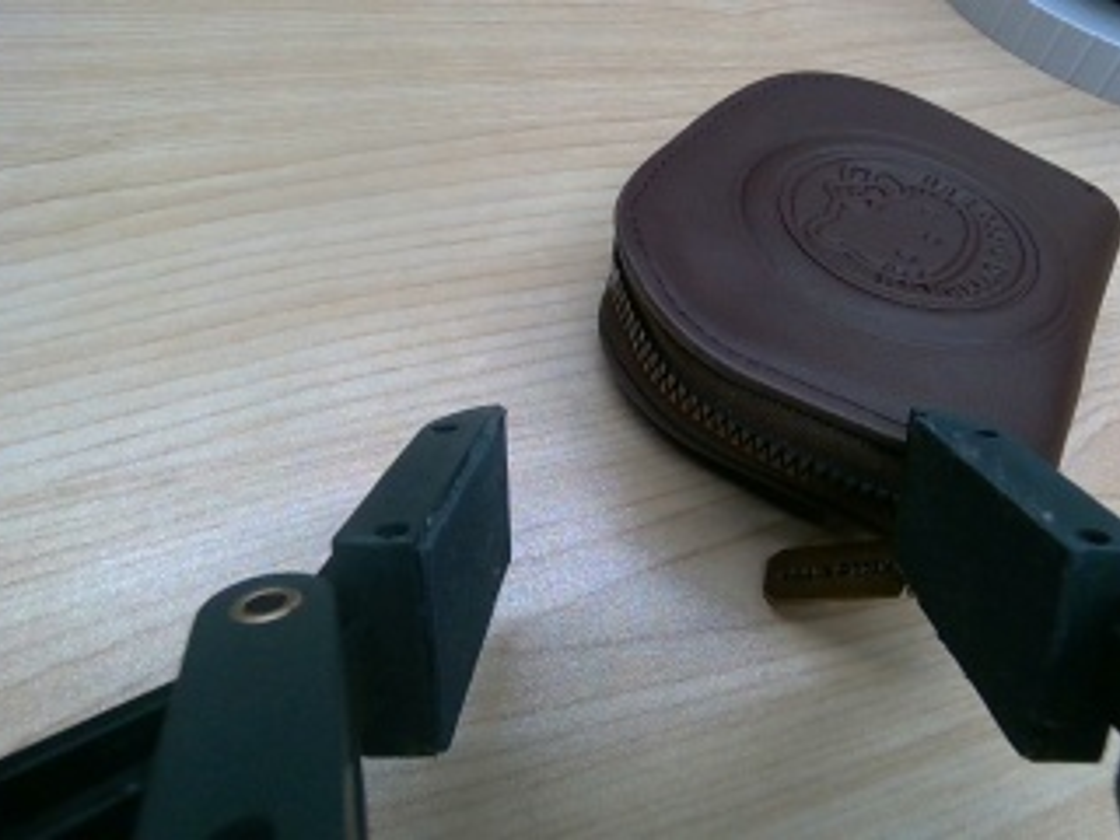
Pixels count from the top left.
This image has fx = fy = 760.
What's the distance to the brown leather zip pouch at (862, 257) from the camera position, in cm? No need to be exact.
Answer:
13 centimeters
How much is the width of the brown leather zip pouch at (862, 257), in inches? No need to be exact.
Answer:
3 inches
